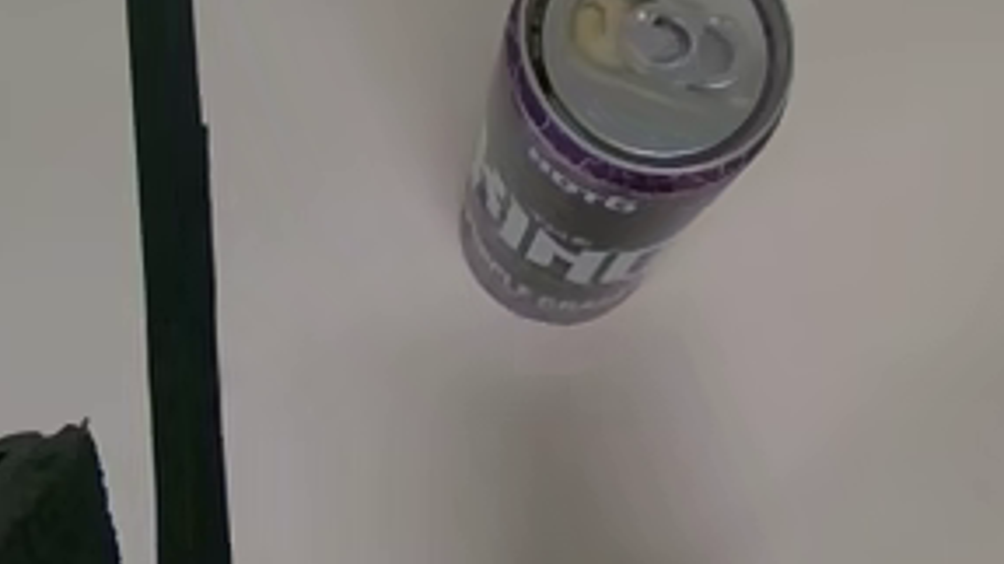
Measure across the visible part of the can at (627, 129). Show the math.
Actual size ≈ 5.2 cm
Edges: (509, 22), (708, 203)
Size in the image = √((708 − 509)² + (203 − 22)²) = 269 px
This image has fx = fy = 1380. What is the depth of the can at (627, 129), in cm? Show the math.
Depth = focal length × actual size / size in the image = 1380 × 5.2 / 269 = 26.7 cm
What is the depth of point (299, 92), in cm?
40.1
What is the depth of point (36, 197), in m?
0.381
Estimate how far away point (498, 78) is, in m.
0.283
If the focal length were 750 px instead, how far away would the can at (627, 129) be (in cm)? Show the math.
Depth = focal length × actual size / size in the image = 750 × 5.2 / 269 = 14.5 cm
